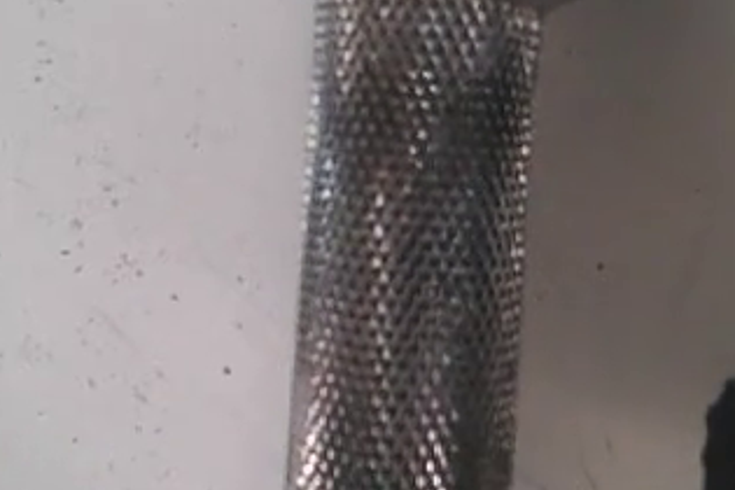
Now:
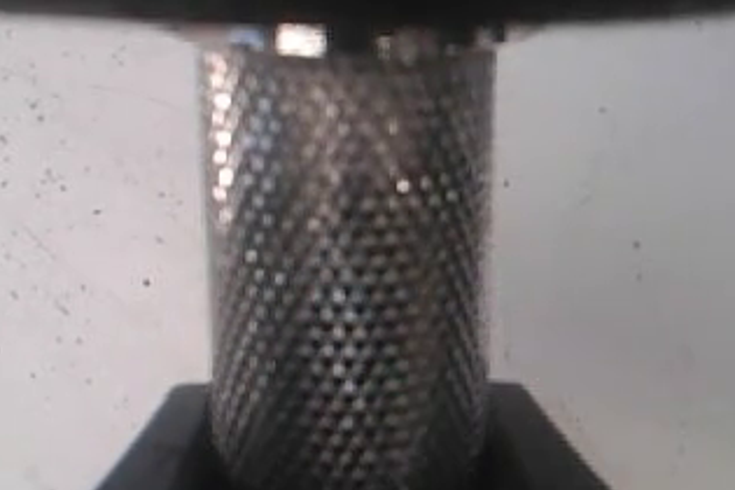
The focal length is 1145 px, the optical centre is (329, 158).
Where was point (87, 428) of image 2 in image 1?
out of view
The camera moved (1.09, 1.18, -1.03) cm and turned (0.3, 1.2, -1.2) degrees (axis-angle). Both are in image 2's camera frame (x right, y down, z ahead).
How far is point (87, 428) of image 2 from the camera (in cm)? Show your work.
Match in image 1: out of view, so can't triangulate
Estimated depth ≈ 17.3 cm
